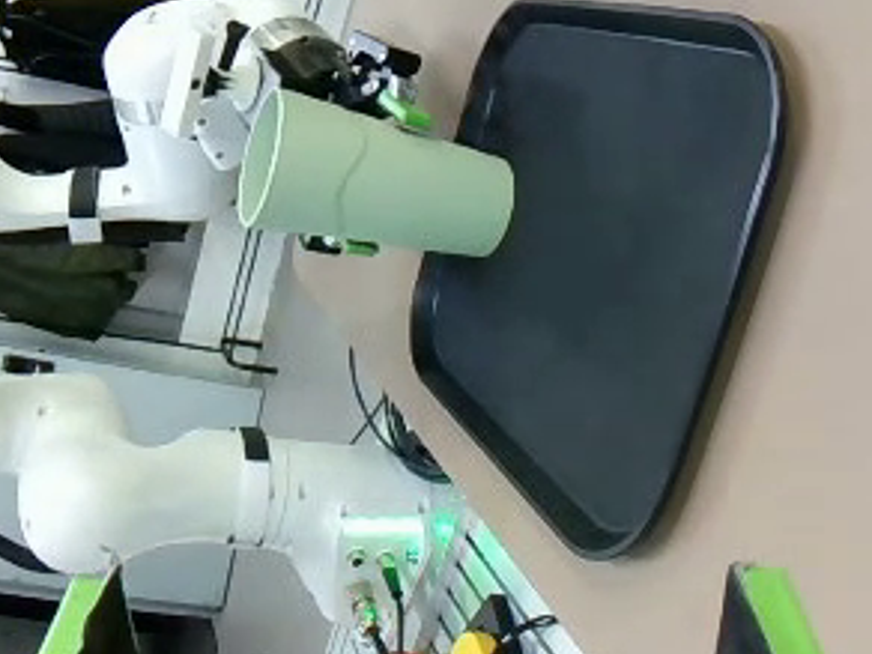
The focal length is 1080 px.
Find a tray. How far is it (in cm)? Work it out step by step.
Pixel: (568, 344)
Opposite edges: (527, 496), (659, 9)
Size in pixels = √((659 - 527)² + (496 - 9)²) = 505 px
Physical size ≈ 26.5 cm
Distance from the camera = focal length · physical size / size in pixels = 1080 · 26.5 / 505 = 56.7 cm
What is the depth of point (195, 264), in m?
4.400
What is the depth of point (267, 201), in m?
0.619
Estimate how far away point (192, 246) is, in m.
4.379
